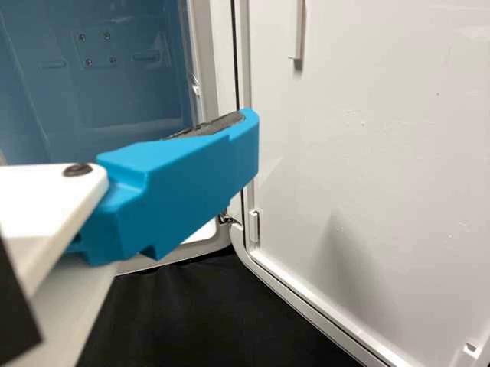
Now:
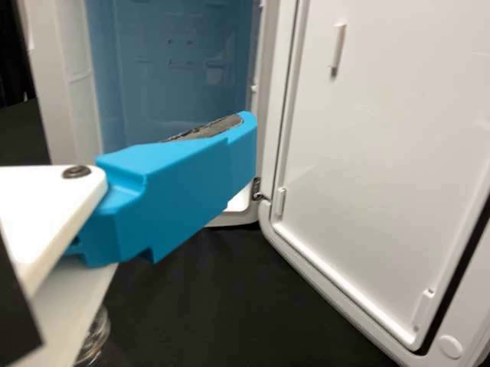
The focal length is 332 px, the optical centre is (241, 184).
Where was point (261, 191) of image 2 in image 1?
[229, 214]
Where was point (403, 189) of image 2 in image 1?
[420, 220]
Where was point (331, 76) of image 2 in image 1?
[294, 70]
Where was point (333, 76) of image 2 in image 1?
[298, 71]
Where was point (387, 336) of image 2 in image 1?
out of view
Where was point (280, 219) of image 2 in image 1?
[258, 246]
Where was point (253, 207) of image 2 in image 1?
[222, 231]
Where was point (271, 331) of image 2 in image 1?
out of view
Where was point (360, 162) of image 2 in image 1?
[353, 183]
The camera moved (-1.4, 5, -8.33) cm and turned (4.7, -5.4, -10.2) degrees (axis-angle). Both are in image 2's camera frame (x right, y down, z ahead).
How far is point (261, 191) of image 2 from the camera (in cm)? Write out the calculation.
Same point in image 1: (229, 214)
Lens distortion: small
With the camera's turn undone = (229, 214) rotated by (-4.7, 5.4, 10.2) degrees = (253, 242)
Shift in y = 242 - 191 = 51 px
Pixels from centre = 242 - 184 = 58 px
Depth = (focal length · move down - pixels from centre · move ahead) / shift = (332 · 5 - 58 · (-8.33)) / 51 = (1660 - (-483.14)) / 51 = 2143.14 / 51 = 42.0 cm
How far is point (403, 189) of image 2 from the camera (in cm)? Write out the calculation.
Same point in image 1: (420, 220)
Lens distortion: small
With the camera's turn undone = (420, 220) rotated by (-4.7, 5.4, 10.2) degrees = (453, 287)
Shift in y = 287 - 189 = 98 px
Pixels from centre = 287 - 184 = 103 px
Depth = (focal length · move down - pixels from centre · move ahead) / shift = (332 · 5 - 103 · (-8.33)) / 98 = (1660 - (-857.99)) / 98 = 2517.99 / 98 = 25.7 cm
